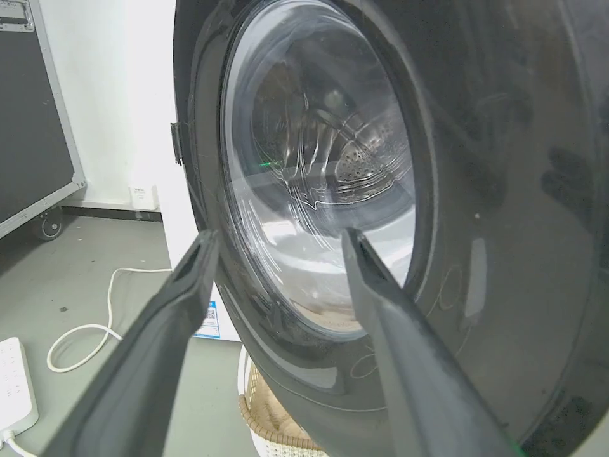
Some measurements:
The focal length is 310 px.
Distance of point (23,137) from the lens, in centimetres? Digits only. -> 85.1
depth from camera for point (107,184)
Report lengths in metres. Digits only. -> 1.141
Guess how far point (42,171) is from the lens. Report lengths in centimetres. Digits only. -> 94.0
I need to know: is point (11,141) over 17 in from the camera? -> yes
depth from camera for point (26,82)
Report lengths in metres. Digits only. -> 0.838
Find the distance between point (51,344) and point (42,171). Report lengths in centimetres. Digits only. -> 58.5
